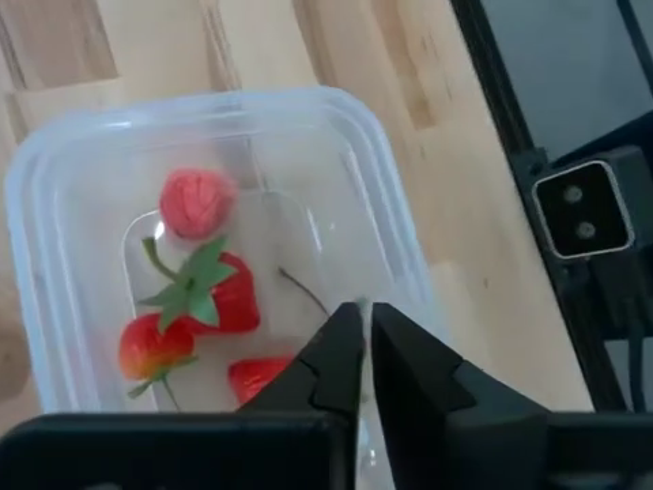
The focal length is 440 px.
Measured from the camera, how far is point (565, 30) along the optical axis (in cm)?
105.0

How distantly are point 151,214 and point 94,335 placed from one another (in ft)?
0.174

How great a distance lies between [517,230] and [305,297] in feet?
0.409

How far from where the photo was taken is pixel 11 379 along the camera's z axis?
16.2 centimetres

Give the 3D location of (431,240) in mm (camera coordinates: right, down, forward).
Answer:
(53, -2, 221)

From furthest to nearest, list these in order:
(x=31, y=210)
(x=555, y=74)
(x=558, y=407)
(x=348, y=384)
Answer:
1. (x=555, y=74)
2. (x=558, y=407)
3. (x=31, y=210)
4. (x=348, y=384)

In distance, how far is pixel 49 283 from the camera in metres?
0.171

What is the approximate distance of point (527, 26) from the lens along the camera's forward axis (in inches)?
39.94

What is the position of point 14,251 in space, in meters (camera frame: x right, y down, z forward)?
(-0.119, 0.002, 0.168)

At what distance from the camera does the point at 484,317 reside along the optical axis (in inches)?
8.83

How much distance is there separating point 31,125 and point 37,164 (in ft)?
0.054

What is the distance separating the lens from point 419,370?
7.0 cm

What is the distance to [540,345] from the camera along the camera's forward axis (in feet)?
0.760

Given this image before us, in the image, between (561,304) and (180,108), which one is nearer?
(180,108)

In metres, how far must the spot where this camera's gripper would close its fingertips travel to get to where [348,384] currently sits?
0.045

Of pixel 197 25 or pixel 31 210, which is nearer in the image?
pixel 31 210

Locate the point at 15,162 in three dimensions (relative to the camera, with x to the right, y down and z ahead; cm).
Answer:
(-12.2, -3.2, 17.3)

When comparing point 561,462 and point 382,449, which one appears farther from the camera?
point 382,449

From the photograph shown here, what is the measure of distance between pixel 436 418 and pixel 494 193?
0.200 m

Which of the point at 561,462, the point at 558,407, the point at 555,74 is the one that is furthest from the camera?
the point at 555,74

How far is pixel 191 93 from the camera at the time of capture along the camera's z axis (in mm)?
201

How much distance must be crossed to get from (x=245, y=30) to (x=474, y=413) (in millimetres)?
208

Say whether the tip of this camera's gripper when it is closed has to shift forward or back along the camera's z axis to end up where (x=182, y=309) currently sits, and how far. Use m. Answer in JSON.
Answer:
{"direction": "forward", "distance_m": 0.061}

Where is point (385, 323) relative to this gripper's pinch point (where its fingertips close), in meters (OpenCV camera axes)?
(0.001, -0.004, -0.018)

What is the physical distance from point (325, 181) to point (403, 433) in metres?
0.149

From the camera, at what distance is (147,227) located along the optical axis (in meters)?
0.185

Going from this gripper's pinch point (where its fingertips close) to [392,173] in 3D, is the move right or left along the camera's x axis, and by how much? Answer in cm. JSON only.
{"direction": "right", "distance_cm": 2.1}
